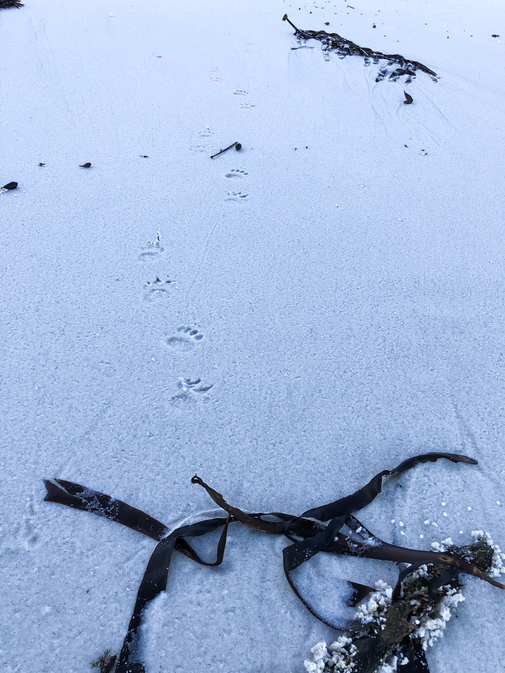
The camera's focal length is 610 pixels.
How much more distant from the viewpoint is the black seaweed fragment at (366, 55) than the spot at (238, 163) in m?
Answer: Seen from the camera, the black seaweed fragment at (366, 55) lies further off than the spot at (238, 163) by about 0.86 m.
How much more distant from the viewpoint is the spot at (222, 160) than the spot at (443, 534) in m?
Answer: Seen from the camera, the spot at (222, 160) lies further off than the spot at (443, 534) by about 0.95 m.
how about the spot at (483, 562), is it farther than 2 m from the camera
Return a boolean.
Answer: false
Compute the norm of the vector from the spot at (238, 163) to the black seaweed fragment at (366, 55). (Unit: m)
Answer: The spot at (238, 163) and the black seaweed fragment at (366, 55) sit about 1.36 m from each other.
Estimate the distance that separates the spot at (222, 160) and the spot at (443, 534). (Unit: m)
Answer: Measured point to point, the spot at (222, 160) and the spot at (443, 534) are 1.59 m apart.
